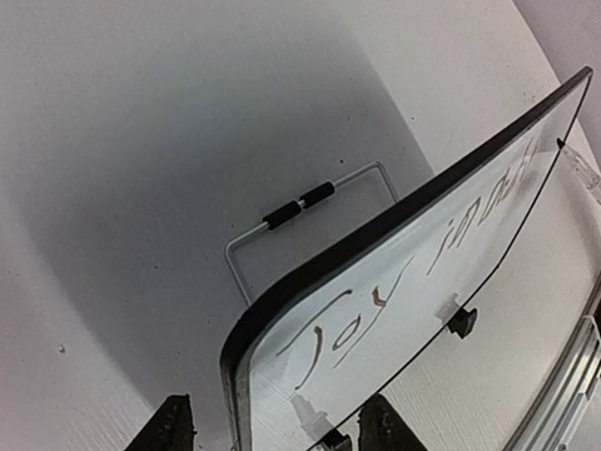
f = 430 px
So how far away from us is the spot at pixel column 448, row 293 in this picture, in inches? About 9.5 in.
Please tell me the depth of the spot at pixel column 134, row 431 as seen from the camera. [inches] About 9.0 in.
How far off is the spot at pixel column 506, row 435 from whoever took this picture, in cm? About 38.3 cm.
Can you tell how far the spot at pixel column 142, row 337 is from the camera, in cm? About 24.3 cm.
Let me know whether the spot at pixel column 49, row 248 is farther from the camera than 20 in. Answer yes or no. No.
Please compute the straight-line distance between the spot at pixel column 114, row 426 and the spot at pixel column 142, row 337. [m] About 0.060 m.
